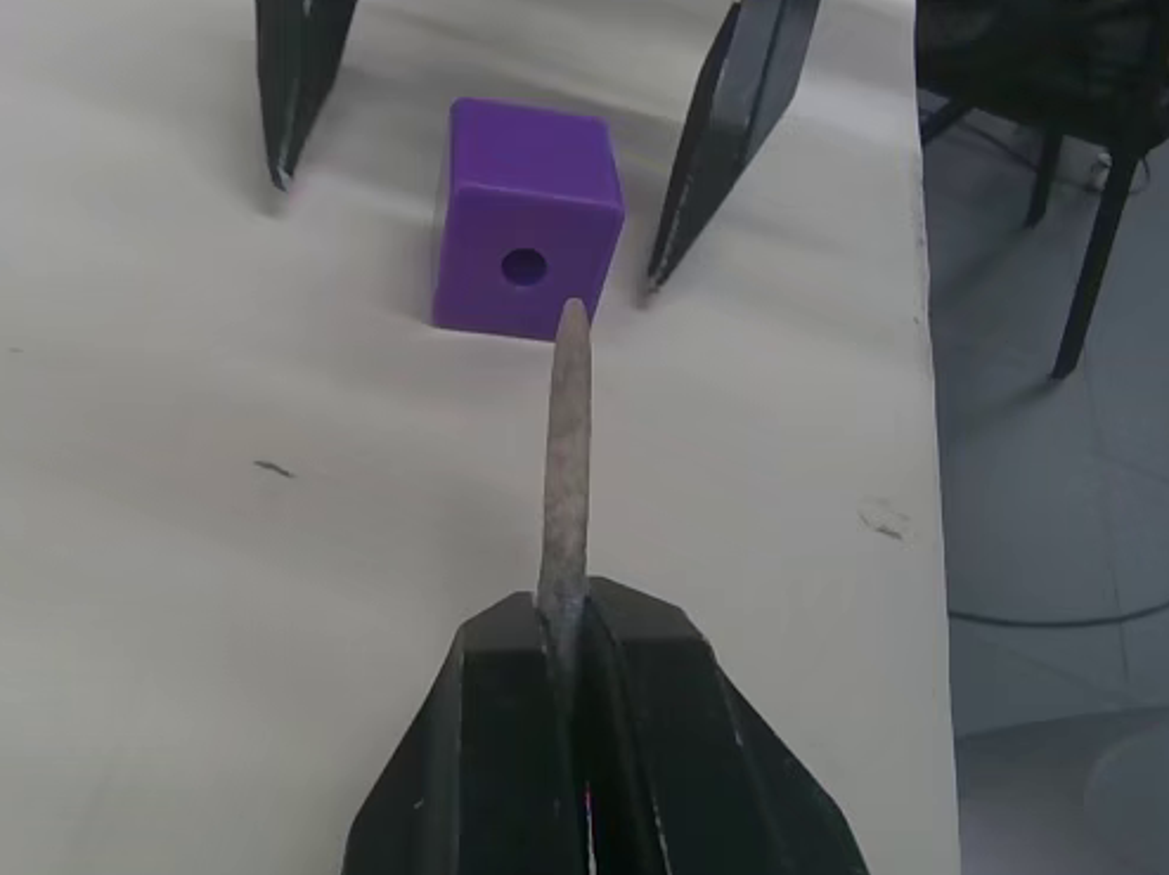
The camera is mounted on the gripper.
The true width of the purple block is 2.8 centimetres.
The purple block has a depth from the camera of 14.8 centimetres.
